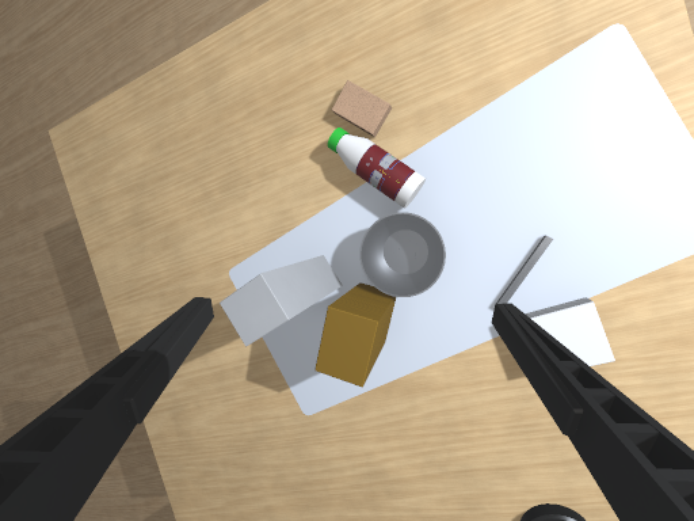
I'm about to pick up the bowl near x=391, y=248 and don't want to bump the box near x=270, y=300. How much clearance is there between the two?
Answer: About 5 centimeters.
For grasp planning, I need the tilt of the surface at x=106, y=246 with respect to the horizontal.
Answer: About 0 degrees.
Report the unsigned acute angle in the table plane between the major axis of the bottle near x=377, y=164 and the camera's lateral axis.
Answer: About 35 degrees.
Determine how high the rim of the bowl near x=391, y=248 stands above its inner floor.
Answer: About 4 centimeters.
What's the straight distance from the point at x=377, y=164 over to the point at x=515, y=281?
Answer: About 22 centimeters.
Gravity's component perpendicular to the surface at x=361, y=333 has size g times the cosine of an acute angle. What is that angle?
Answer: About 0 degrees.
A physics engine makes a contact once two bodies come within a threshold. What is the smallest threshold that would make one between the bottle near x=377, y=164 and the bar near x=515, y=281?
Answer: About 16 centimeters.
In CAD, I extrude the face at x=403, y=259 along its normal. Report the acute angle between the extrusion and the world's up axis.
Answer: About 0 degrees.
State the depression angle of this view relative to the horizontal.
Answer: About 72 degrees.
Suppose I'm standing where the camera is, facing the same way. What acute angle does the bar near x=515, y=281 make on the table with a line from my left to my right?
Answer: About 60 degrees.
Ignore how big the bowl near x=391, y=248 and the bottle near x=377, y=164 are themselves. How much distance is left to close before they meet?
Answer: About 1 centimeter.
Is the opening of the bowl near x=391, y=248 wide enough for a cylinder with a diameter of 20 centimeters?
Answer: No.
